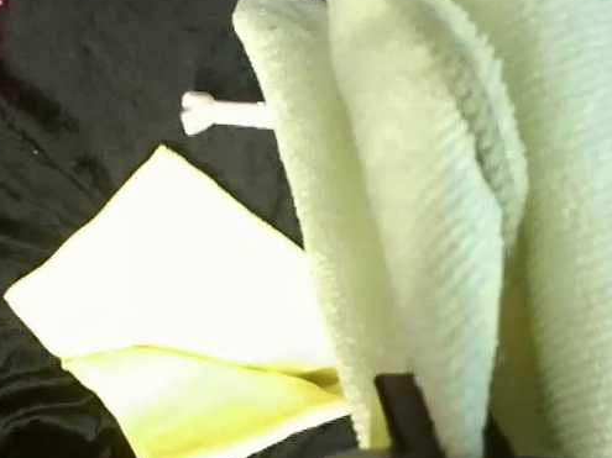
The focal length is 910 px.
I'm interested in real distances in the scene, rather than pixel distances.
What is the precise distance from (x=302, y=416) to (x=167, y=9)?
0.836 feet

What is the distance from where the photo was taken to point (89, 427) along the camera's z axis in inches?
24.30

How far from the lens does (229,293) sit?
0.552m

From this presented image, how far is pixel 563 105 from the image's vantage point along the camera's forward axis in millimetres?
158

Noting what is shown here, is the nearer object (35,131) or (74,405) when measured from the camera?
(35,131)

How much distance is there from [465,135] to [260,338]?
0.424 m

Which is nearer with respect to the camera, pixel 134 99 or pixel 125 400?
pixel 134 99

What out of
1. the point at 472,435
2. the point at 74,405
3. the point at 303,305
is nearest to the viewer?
the point at 472,435

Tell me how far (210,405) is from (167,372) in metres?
0.035

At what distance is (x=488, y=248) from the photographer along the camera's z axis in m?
0.153

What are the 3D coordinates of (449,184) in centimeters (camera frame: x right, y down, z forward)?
(2.4, -0.7, 15.4)

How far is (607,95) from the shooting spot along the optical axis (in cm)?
15.9

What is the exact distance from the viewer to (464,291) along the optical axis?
152 mm

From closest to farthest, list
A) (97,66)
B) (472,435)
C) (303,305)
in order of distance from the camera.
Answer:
(472,435) → (97,66) → (303,305)

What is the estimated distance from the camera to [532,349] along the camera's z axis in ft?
0.521

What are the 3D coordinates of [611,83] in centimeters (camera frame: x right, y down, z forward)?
(5.2, -2.4, 16.0)

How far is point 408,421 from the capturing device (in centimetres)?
14.6

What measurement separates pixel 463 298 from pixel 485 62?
0.131 ft

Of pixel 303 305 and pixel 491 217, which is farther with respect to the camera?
pixel 303 305

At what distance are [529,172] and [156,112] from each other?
0.372 metres

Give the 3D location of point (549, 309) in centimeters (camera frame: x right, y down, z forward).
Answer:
(4.1, 1.4, 15.6)

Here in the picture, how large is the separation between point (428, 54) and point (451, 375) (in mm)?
55

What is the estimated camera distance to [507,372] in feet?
0.527
